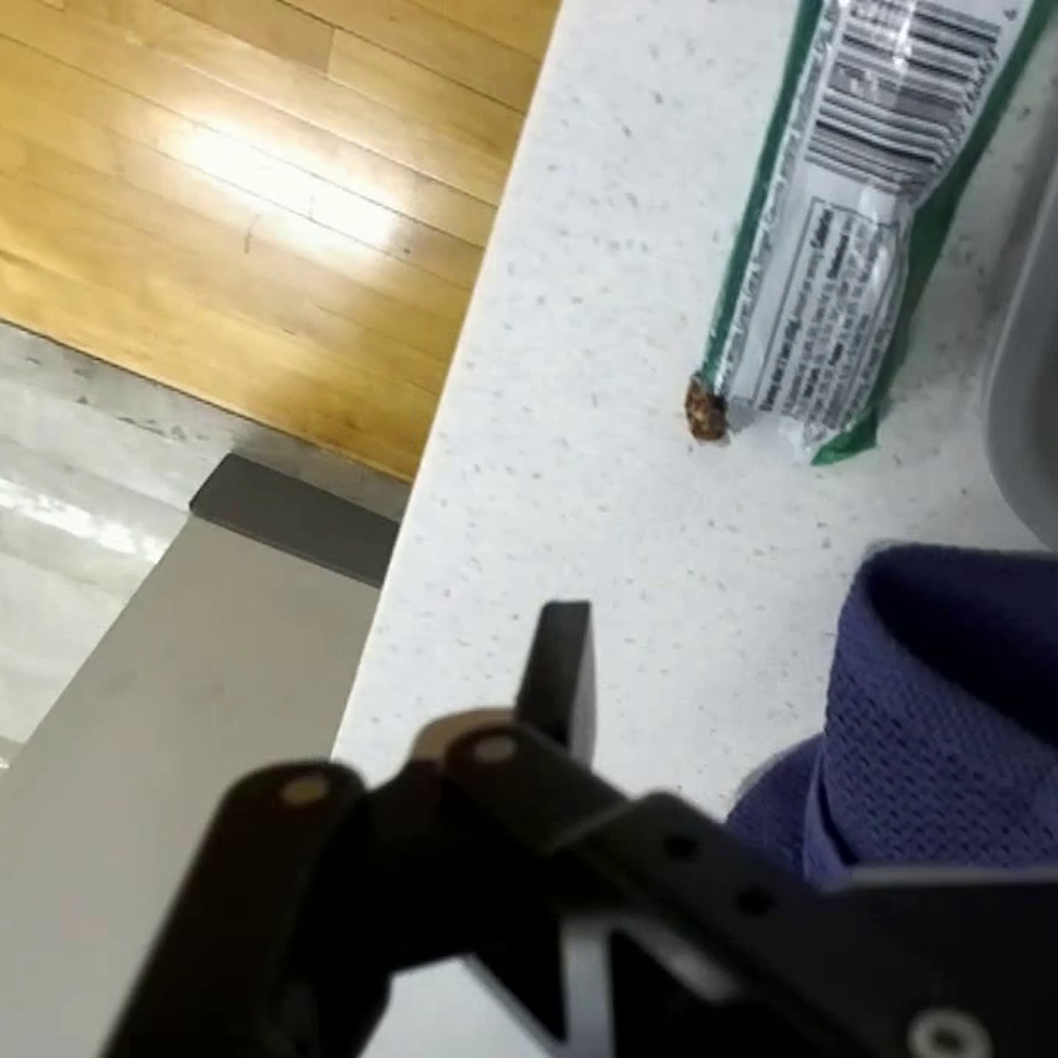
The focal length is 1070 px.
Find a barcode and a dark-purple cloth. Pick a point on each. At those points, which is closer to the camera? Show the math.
Barcode: pixel (916, 53), depth ≈ 18.1 cm
Dark-purple cloth: pixel (995, 758), depth ≈ 26.7 cm
Comparison: 18.1 < 26.7
Closer: barcode
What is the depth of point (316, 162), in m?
1.202
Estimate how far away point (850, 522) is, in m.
0.285
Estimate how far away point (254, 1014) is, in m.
0.078
